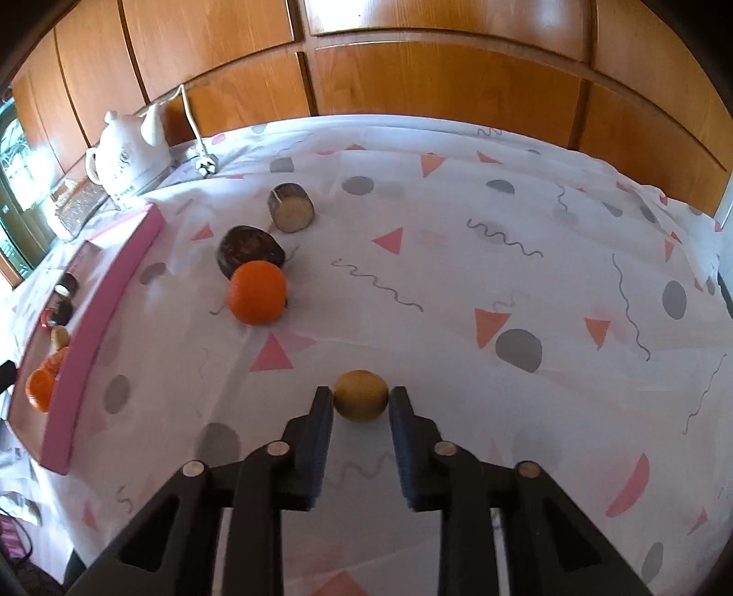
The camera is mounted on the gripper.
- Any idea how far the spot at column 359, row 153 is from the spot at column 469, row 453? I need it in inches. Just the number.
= 11
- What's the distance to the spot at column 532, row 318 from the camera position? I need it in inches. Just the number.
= 6
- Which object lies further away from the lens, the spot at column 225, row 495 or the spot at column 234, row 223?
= spot at column 234, row 223
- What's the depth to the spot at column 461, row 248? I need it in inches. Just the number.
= 8
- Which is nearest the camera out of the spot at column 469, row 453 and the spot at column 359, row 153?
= spot at column 469, row 453
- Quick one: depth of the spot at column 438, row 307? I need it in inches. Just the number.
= 7
